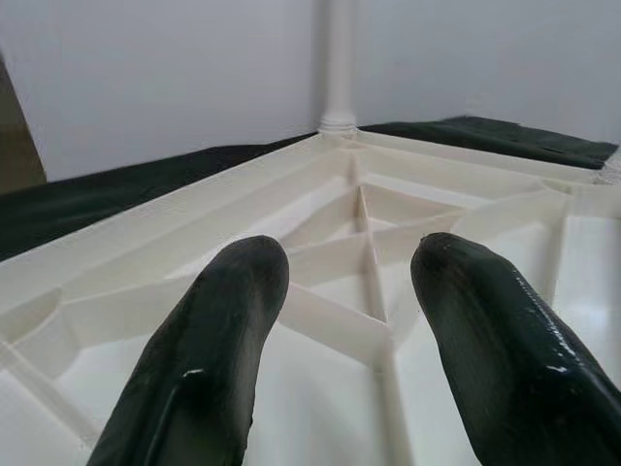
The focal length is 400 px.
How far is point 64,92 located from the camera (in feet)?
1.295

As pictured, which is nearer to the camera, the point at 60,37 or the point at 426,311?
the point at 426,311

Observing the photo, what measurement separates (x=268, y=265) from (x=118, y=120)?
0.415 m

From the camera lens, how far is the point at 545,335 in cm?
6.0

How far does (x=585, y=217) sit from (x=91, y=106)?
47.5cm

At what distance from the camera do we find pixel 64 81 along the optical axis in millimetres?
391

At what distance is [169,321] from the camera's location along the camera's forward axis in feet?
0.217

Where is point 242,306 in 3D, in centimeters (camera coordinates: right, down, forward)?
(-1.2, 1.3, 6.8)

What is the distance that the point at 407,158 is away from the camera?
415 millimetres

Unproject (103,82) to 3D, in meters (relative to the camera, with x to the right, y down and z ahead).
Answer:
(-0.218, -0.155, 0.406)

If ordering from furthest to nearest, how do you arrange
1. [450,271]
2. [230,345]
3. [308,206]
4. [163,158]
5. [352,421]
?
[163,158]
[308,206]
[352,421]
[450,271]
[230,345]

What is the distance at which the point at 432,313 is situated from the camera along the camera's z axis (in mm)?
91

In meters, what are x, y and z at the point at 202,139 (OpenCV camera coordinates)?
(-0.133, -0.111, 0.471)

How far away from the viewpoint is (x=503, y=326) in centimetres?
6.3

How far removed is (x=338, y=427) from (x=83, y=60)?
1.371 feet

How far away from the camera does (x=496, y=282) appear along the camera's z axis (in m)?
0.070

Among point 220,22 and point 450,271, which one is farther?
point 220,22

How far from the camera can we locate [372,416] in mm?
156

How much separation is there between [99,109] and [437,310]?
43.9 cm

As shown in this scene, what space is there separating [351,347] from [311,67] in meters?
0.399

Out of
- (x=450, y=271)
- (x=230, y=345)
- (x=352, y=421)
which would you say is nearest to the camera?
(x=230, y=345)

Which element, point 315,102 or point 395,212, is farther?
point 315,102
